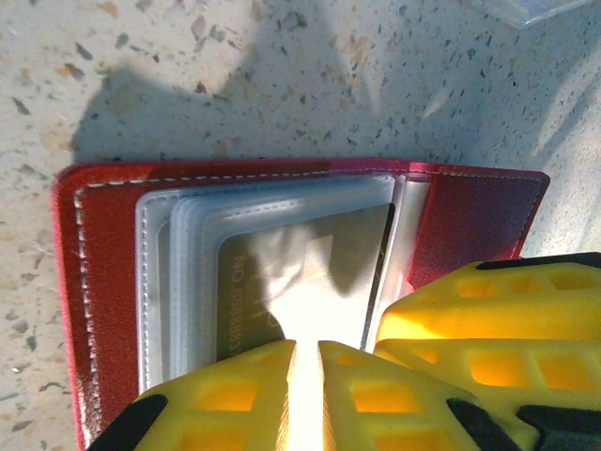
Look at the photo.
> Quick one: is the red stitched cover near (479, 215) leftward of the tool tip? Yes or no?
No.
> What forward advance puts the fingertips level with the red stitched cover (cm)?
About 6.2 cm.
